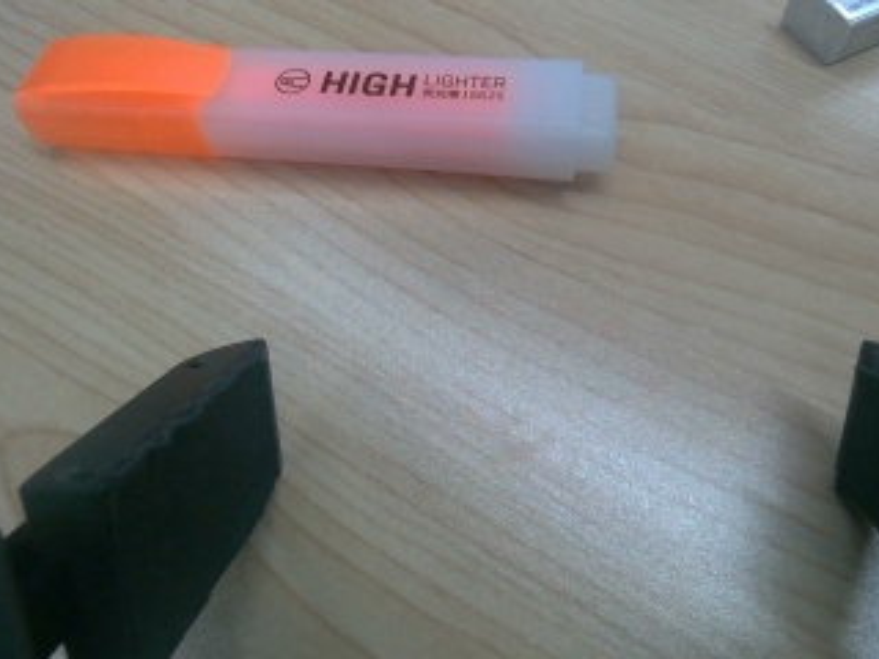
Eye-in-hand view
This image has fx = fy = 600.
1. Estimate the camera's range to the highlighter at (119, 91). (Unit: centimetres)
11.7 cm
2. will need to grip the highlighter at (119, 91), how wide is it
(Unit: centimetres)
2.2 cm
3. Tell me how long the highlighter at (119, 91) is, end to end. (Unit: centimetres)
12.0 cm
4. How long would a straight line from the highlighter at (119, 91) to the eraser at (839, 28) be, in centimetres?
15.4 cm
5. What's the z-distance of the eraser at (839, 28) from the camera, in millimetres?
134 mm
